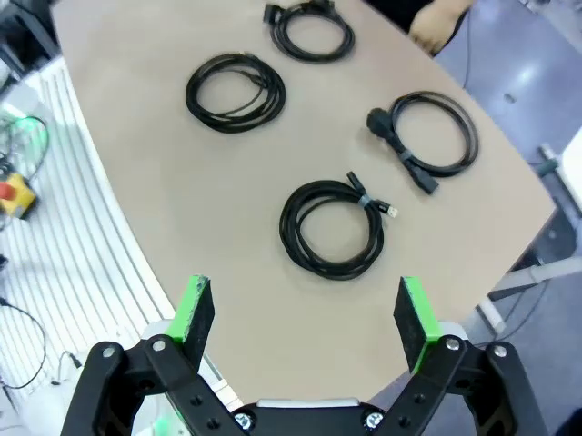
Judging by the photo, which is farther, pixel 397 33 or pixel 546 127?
pixel 546 127

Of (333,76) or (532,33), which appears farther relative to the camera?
(532,33)

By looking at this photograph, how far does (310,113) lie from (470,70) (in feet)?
5.60

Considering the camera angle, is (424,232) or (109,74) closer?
(424,232)

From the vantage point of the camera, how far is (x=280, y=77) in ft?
1.66

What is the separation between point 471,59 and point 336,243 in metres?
1.91

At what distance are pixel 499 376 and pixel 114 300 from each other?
2.076 feet

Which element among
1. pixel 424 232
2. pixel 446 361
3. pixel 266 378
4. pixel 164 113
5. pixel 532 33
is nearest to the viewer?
pixel 446 361

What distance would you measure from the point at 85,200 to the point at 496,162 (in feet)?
2.63

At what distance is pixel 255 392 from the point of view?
0.38 meters

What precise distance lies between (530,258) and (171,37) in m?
1.25

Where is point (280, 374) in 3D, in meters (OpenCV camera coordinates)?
(-0.014, 0.192, 0.390)

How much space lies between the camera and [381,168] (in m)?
0.46

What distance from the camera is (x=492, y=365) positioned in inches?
3.21

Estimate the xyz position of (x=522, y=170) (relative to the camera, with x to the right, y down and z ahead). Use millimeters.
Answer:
(403, -96, 466)

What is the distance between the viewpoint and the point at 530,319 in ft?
4.11

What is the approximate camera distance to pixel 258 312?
412 millimetres

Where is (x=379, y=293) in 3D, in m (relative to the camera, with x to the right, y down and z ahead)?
(0.117, 0.091, 0.417)

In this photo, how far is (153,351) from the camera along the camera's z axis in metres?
0.09

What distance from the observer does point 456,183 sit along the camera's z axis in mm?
458

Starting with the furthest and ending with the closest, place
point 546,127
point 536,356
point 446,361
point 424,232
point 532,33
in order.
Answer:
point 532,33 > point 546,127 > point 536,356 > point 424,232 > point 446,361

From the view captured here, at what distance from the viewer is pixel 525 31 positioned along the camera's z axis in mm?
1741

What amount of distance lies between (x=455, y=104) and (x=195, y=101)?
0.44 meters
